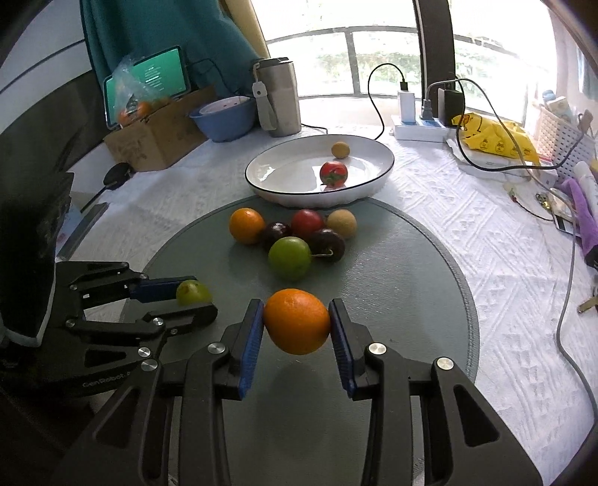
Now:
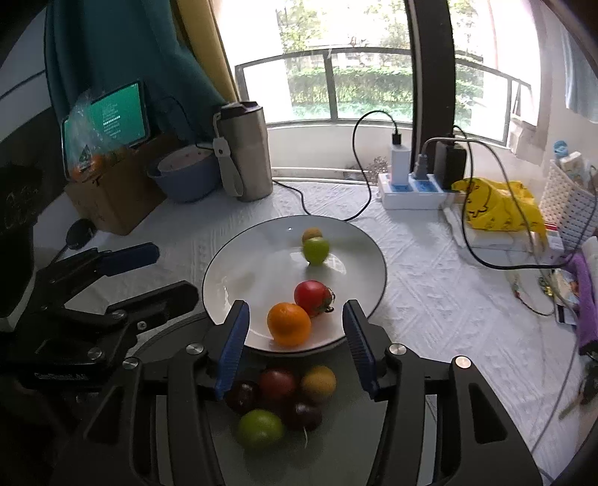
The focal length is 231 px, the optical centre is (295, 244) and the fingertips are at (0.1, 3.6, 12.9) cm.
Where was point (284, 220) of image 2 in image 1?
[314, 137]
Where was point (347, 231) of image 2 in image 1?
[364, 142]
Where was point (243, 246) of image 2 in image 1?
[279, 153]
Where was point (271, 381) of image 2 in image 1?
[301, 217]
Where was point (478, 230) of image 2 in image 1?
[474, 150]
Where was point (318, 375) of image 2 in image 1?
[340, 215]
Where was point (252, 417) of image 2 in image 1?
[281, 242]
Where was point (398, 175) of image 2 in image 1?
[407, 113]
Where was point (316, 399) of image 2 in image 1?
[339, 232]
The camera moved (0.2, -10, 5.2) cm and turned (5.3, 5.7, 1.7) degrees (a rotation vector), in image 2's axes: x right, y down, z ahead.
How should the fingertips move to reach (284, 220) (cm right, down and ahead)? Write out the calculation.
Match in image 1: (314, 137)
Lens distortion: too large to triangulate
Depth ≈ 28.2 cm
Right of the camera = (x − centre x) × depth ÷ focal length = (284 − 295) × 28.2 ÷ 231 = -1.3 cm
Down from the camera = (y − centre y) × depth ÷ focal length = (220 − 244) × 28.2 ÷ 231 = -2.9 cm
Offset = (right, down, depth) − fingertips = (-1.3, -2.9, 28.2) − (0.1, 3.6, 12.9) = (-1.4, -6.5, 15.3) cm
Would closing now pinch that exact spot? no
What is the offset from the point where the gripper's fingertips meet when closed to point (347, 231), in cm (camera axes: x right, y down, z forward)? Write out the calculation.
Match in image 1: (364, 142)
Lens distortion: too large to triangulate
Depth ≈ 25.3 cm
Right of the camera = (x − centre x) × depth ÷ focal length = (347 − 295) × 25.3 ÷ 231 = 5.7 cm
Down from the camera = (y − centre y) × depth ÷ focal length = (231 − 244) × 25.3 ÷ 231 = -1.4 cm
Offset = (right, down, depth) − fingertips = (5.7, -1.4, 25.3) − (0.1, 3.6, 12.9) = (5.6, -5.0, 12.4) cm
Would closing now pinch that exact spot? no
